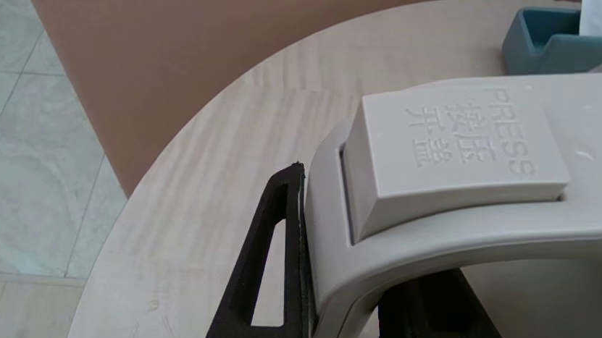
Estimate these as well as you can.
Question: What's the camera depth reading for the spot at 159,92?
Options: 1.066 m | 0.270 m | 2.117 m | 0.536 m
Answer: 0.536 m

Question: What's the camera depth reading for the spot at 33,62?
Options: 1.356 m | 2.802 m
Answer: 1.356 m

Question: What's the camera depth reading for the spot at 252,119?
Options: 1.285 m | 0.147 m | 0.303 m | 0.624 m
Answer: 0.303 m

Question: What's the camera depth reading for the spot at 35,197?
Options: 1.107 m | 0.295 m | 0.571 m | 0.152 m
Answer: 1.107 m

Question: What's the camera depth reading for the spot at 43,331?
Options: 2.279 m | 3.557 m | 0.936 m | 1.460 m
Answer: 0.936 m

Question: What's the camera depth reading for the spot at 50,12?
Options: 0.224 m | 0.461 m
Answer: 0.461 m

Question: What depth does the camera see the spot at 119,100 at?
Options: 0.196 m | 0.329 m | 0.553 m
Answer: 0.553 m

